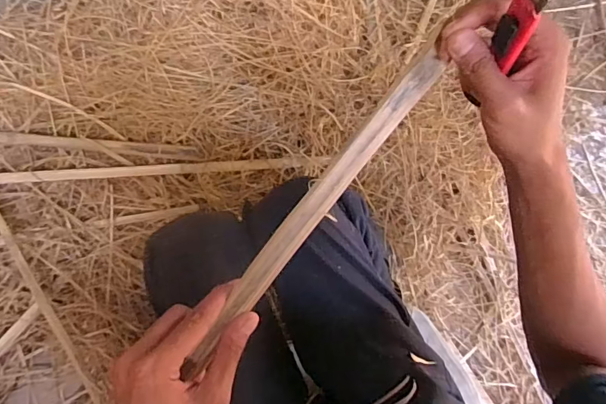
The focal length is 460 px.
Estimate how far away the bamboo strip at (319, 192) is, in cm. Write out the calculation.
Opposite edges: (437, 54), (180, 375)
Actual span ≈ 31.6 cm
Apparent span = sqrt((437 - 180)^2 + (375 - 54)^2) = 411 px
Depth = focal length * actual span / apparent span = 460 * 31.6 / 411 = 35.4 cm
